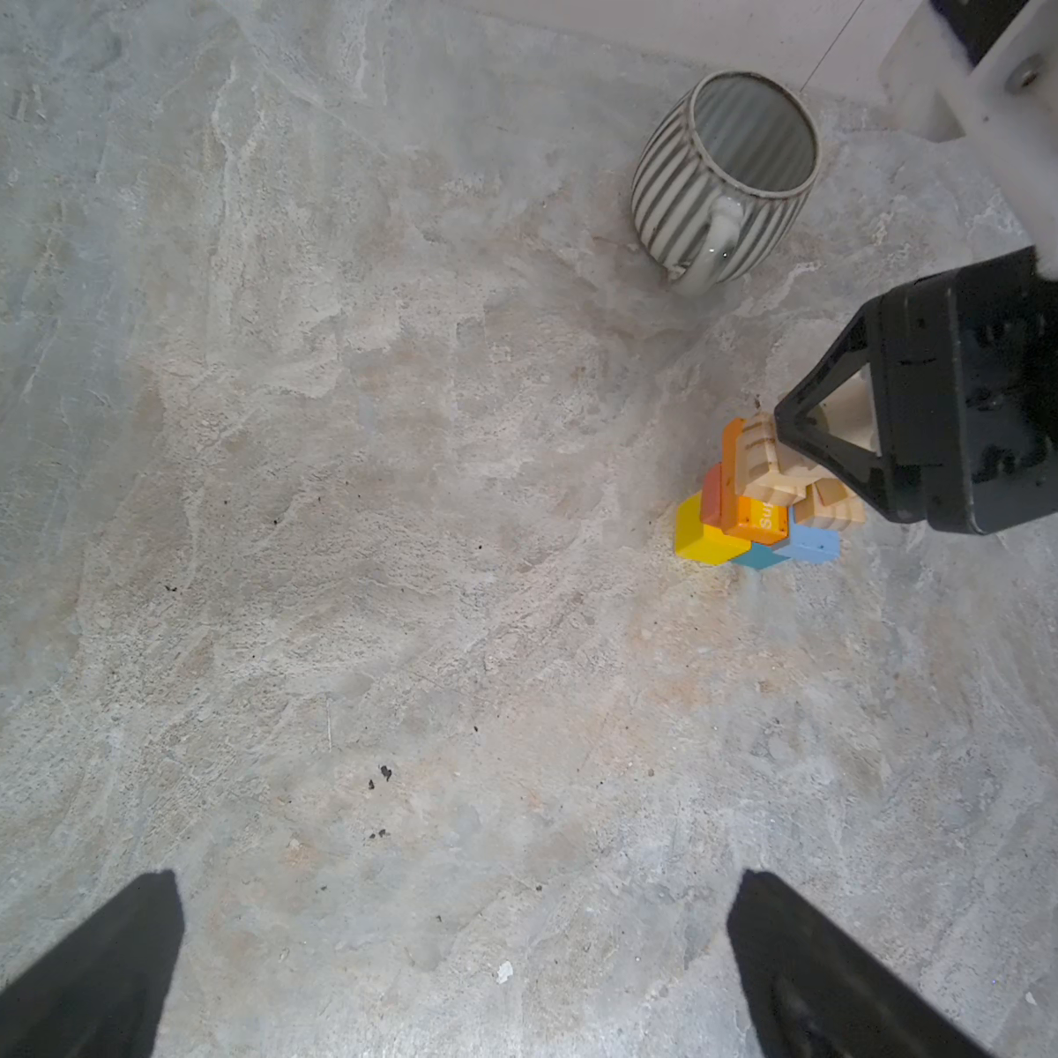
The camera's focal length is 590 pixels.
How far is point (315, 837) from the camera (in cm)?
27.9
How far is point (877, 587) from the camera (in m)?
0.378
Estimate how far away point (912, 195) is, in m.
0.477
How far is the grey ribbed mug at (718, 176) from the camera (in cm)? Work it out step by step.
Actual size: about 9.5 cm
Edge pixels: (663, 121), (780, 238)
Size in the image = sqrt((780 - 663)^2 + (238 - 121)^2) = 165 px
Depth = focal length * actual size / size in the image = 590 * 9.5 / 165 = 34.0 cm
